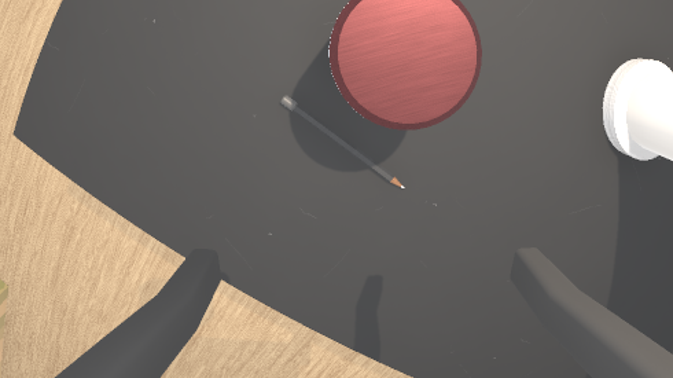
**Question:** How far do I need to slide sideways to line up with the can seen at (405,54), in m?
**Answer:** right by 0.021 m

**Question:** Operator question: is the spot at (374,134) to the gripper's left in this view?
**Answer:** no

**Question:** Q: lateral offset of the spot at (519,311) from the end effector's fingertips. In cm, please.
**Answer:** right by 16.5 cm

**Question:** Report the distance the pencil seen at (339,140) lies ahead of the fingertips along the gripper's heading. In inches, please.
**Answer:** 6.9 in

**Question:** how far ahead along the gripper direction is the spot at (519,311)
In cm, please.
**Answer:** 18.5 cm

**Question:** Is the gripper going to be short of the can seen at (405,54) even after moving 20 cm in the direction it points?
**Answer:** no

